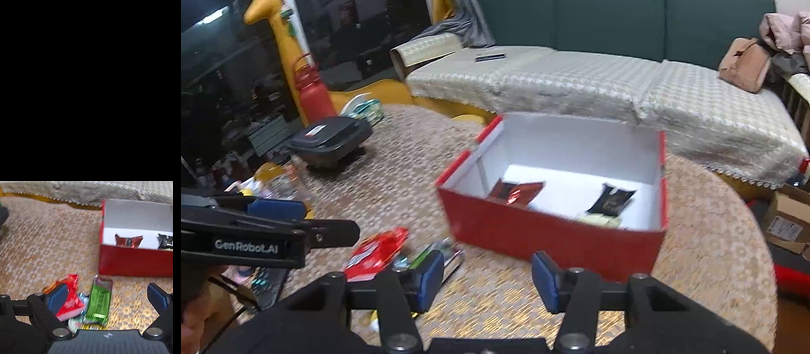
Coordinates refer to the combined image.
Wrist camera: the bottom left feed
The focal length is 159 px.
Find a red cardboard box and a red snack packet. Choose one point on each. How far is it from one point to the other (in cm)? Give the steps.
Red cardboard box: pixel (151, 263), depth ~ 35.9 cm
Red snack packet: pixel (128, 241), depth ~ 39.7 cm
Gap in the image plane ~ 7.4 cm
Depth gap = 39.7 - 35.9 = 3.8 cm
Total distance = sqrt(gap in the image plane**2 + depth gap**2) = sqrt(7.4**2 + 3.8**2) = 8.3 cm
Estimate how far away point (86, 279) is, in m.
0.387
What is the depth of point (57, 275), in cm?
38.8
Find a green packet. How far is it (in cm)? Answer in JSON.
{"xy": [100, 301], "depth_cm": 31.2}
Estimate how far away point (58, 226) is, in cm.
53.6
